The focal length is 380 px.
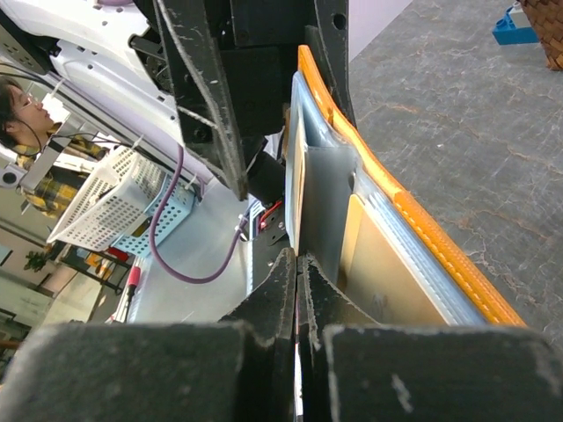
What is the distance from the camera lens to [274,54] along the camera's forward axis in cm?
21.0

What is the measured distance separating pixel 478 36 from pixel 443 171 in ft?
0.652

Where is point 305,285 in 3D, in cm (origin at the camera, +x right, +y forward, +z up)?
(0.7, 10.2, -2.0)

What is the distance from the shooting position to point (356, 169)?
0.119 meters

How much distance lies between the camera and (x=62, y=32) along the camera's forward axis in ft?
1.274

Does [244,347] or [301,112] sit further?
[301,112]

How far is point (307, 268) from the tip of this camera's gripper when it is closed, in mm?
32

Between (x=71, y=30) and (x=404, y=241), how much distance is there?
0.406 m

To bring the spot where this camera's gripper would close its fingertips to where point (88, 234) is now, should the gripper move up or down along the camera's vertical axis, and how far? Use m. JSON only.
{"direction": "down", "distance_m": 0.034}

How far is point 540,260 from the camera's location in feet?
0.792

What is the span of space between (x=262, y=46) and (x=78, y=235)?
2.621ft

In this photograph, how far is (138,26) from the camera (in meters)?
0.342

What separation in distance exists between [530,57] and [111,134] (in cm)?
74.6

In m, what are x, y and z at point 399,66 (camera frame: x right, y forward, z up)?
(0.169, 0.533, 0.206)

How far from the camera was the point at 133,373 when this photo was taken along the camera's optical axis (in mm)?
32

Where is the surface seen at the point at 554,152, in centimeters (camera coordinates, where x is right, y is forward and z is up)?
(20.8, 27.6, 4.5)

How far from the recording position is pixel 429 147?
1.275 ft

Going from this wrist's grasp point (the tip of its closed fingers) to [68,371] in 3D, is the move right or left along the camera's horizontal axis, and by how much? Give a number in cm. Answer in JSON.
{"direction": "left", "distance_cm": 2.4}

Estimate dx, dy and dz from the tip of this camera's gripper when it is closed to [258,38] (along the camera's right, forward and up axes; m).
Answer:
(-0.019, 0.054, 0.110)

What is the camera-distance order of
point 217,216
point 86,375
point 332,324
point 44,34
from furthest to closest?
point 217,216, point 44,34, point 332,324, point 86,375

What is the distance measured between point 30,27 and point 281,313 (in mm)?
465

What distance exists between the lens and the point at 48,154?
81.6 centimetres

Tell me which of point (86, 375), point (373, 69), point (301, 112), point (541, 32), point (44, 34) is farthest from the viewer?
point (373, 69)

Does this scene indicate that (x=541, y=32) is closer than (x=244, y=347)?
No

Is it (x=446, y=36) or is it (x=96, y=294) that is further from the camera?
(x=96, y=294)

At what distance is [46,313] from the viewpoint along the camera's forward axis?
4.995 meters
